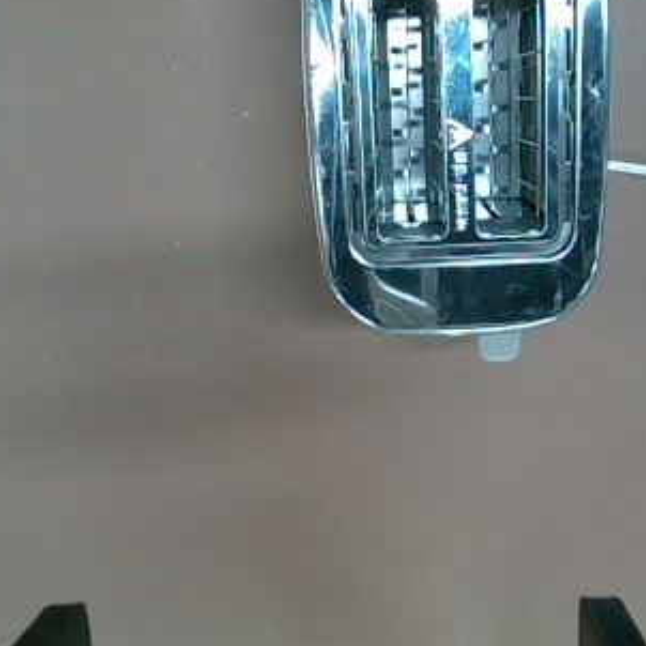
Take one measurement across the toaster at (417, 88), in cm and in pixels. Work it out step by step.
True size ~ 15.3 cm
Endpoints: (304, 88), (608, 88)
Apparent size = 608 - 304 = 304 px
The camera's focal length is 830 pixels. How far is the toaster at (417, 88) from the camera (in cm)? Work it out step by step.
Distance = focal length * true size / apparent size = 830 * 15.3 / 304 = 41.8 cm
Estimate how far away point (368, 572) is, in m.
0.688
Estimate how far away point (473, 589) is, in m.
0.691
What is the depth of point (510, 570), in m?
0.685
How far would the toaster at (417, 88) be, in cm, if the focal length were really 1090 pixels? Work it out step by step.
Distance = focal length * true size / apparent size = 1090 * 15.3 / 304 = 54.9 cm
